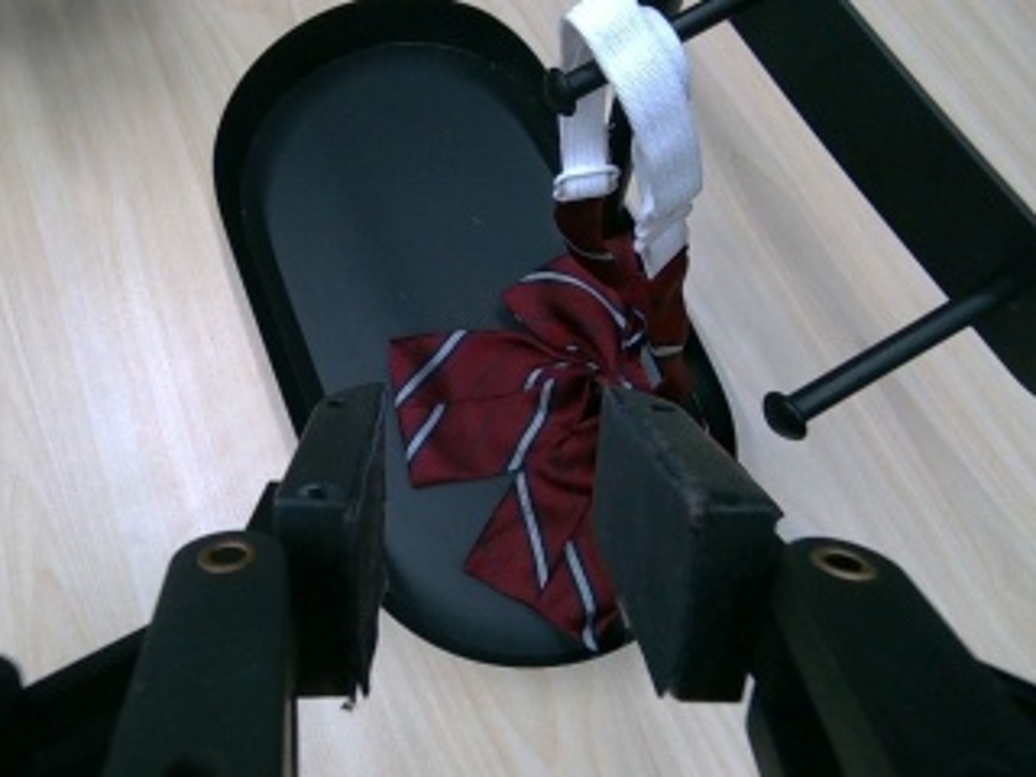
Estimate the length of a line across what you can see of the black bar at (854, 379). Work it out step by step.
Real span ≈ 4.1 cm
Edge pixels: (772, 423), (1008, 300)
Span in the image = sqrt((1008 - 772)^2 + (423 - 300)^2) = 266 px
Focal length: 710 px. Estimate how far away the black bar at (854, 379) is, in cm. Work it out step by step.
Distance from the camera = focal length * real span / span in the image = 710 * 4.1 / 266 = 10.9 cm
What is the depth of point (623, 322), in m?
0.276
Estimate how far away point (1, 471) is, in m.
0.311
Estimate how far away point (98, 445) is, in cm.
31.0
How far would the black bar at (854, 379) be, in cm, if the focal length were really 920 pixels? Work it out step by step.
Distance from the camera = focal length * real span / span in the image = 920 * 4.1 / 266 = 14.2 cm
